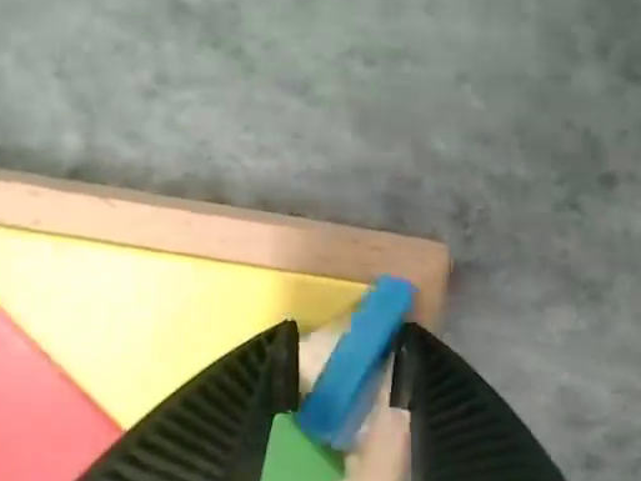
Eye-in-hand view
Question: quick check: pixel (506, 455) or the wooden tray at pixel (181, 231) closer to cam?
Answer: pixel (506, 455)

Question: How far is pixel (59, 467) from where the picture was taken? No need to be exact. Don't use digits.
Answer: fourteen centimetres

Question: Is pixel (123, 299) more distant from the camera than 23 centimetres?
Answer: no

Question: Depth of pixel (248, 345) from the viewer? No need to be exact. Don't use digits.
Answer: twelve centimetres

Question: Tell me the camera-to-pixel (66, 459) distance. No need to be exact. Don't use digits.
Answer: fourteen centimetres

